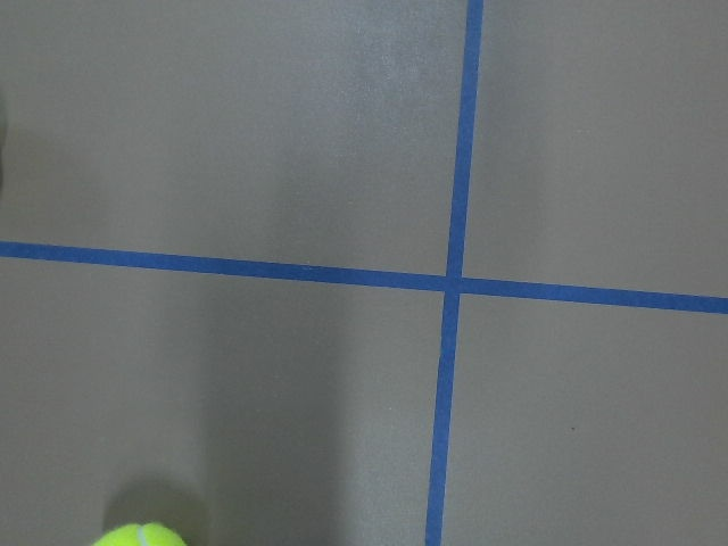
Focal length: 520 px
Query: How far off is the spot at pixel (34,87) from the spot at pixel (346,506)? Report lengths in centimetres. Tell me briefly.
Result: Somewhere around 34.3 centimeters.
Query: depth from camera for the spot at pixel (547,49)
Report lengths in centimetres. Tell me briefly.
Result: About 33.7 centimeters.
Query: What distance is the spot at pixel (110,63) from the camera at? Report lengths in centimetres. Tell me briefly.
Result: Somewhere near 34.7 centimeters.
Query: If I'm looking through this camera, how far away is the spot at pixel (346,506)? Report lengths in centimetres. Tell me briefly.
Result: I'd estimate 33.4 centimeters.
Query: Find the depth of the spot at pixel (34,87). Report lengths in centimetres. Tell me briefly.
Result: About 34.8 centimeters from the camera.
